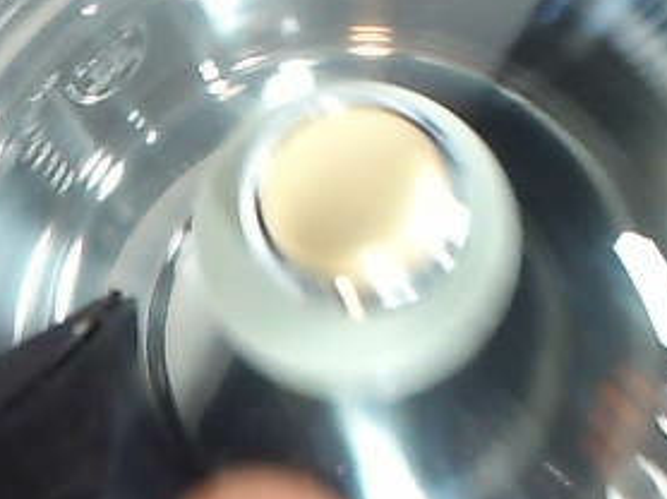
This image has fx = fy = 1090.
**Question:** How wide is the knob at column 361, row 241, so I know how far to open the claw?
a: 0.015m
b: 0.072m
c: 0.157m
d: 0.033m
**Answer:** b

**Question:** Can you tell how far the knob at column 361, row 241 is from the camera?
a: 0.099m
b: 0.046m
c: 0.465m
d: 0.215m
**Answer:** d

